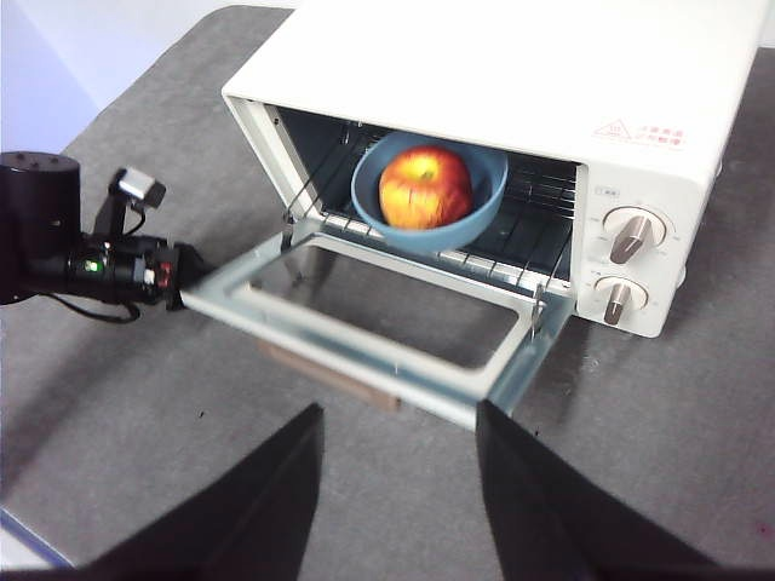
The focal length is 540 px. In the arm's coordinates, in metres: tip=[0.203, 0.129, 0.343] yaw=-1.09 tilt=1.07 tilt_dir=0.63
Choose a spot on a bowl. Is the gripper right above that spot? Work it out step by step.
Bowl: pixel (488, 164)
Going straight down, the gripper lands: below the image
Error right in the image ≈ 0.028 m
Error up in the image ≈ 0.270 m
Image right, in the arm's axes = (cos(yaw), sin(yaw)) = (cos(-1.09), sin(-1.09)) = (0.462, -0.887)
Image up, in the arm's axes = (-sin(yaw), cos(yaw)) = (0.887, 0.462)
Move = error right × image right + error up × image up = 0.028 × (0.462, -0.887) + 0.270 × (0.887, 0.462) = (0.252, 0.100) m
Goal = tip + move = (0.203, 0.129) + (0.252, 0.100) = (0.455, 0.229) m
Length of the move = √(0.252² + 0.100²) = 0.271 m
Lined up (within 0.02 m)? 0.271 ≥ 0.02, so no
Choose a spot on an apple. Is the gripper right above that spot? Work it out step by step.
Apple: pixel (426, 194)
Going straight down, the gripper lands: below the image
Error right in the image ≈ -0.019 m
Error up in the image ≈ 0.248 m
Image right, in the arm's axes = (cos(yaw), sin(yaw)) = (cos(-1.09), sin(-1.09)) = (0.462, -0.887)
Image up, in the arm's axes = (-sin(yaw), cos(yaw)) = (0.887, 0.462)
Move = error right × image right + error up × image up = -0.019 × (0.462, -0.887) + 0.248 × (0.887, 0.462) = (0.211, 0.131) m
Goal = tip + move = (0.203, 0.129) + (0.211, 0.131) = (0.414, 0.260) m
Length of the move = √(0.211² + 0.131²) = 0.248 m
Lined up (within 0.02 m)? 0.248 ≥ 0.02, so no
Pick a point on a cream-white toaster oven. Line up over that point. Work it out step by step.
Cream-white toaster oven: pixel (607, 97)
Going straight down, the gripper lands: below the image
Error right in the image ≈ 0.105 m
Error up in the image ≈ 0.252 m
Image right, in the arm's axes = (cos(yaw), sin(yaw)) = (cos(-1.09), sin(-1.09)) = (0.462, -0.887)
Image up, in the arm's axes = (-sin(yaw), cos(yaw)) = (0.887, 0.462)
Move = error right × image right + error up × image up = 0.105 × (0.462, -0.887) + 0.252 × (0.887, 0.462) = (0.272, 0.023) m
Goal = tip + move = (0.203, 0.129) + (0.272, 0.023) = (0.475, 0.152) m
Length of the move = √(0.272² + 0.023²) = 0.273 m
Lined up already (within 0.02 m)? 0.273 ≥ 0.02, so no
